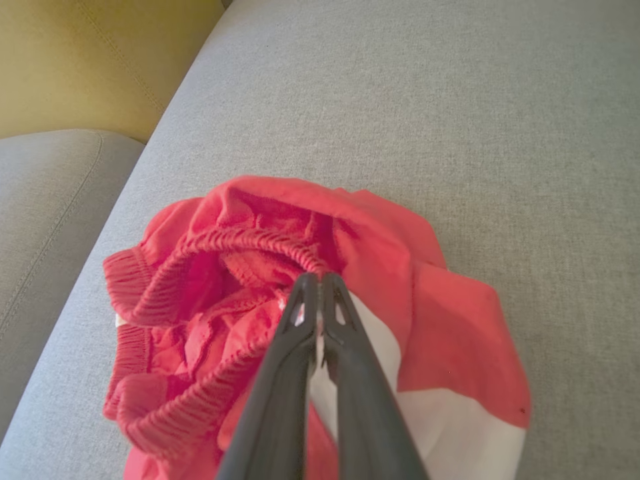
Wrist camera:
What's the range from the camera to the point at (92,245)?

15.6 in

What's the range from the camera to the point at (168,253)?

5.6 in

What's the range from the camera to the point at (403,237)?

5.6 in

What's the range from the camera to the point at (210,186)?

10.0 in

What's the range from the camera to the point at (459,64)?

10.0 in

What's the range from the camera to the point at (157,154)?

12.4 in

